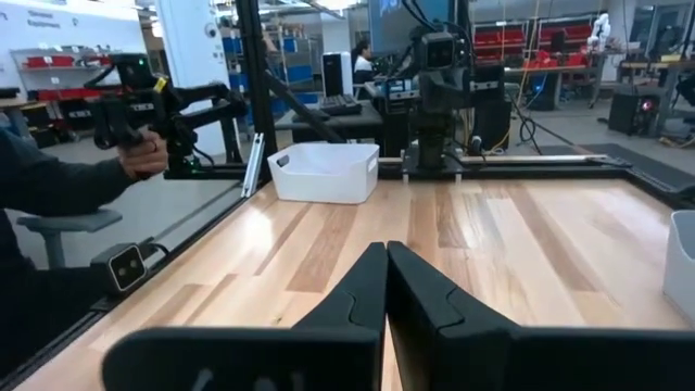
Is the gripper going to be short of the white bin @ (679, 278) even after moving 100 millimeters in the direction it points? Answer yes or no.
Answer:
yes
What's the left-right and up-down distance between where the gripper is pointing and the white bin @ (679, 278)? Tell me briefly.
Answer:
Translate 303 millimeters to the right and 135 millimeters down.
